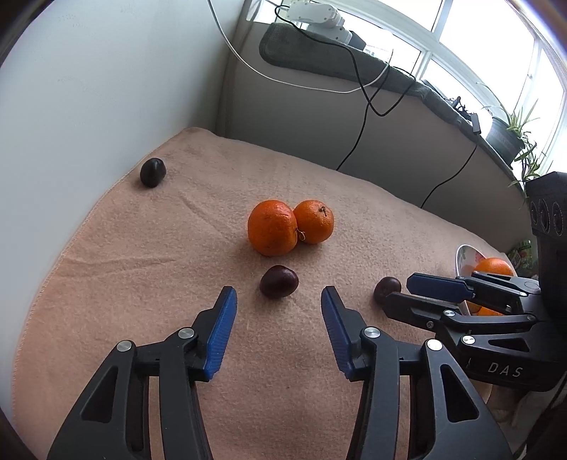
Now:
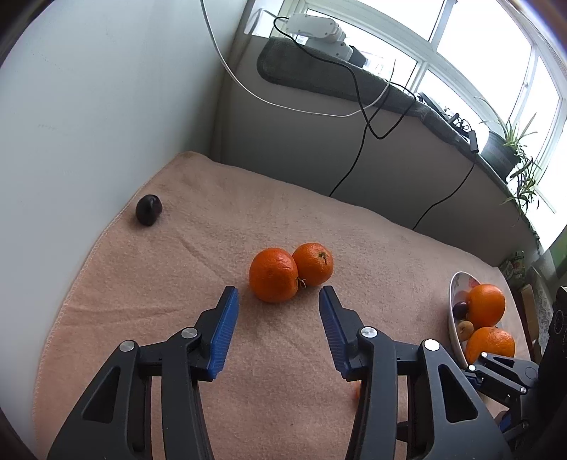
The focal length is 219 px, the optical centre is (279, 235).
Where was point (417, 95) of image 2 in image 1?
[420, 80]
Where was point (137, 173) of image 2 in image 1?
[143, 141]
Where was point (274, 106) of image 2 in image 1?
[276, 86]
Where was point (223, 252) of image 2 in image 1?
[223, 209]
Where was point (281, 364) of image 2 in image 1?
[279, 318]
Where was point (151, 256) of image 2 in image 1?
[152, 212]
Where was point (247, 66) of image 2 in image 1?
[250, 49]
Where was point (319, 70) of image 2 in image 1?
[319, 52]
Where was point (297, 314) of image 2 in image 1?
[297, 270]
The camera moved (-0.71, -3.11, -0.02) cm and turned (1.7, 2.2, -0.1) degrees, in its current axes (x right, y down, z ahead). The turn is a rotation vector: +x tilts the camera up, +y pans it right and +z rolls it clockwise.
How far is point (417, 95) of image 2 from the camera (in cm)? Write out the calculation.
Match in image 1: (420, 80)
Lens distortion: too large to triangulate
Depth ≈ 56.6 cm
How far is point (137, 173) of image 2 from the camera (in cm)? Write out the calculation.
Match in image 1: (143, 141)
Lens distortion: too large to triangulate
Depth ≈ 17.5 cm
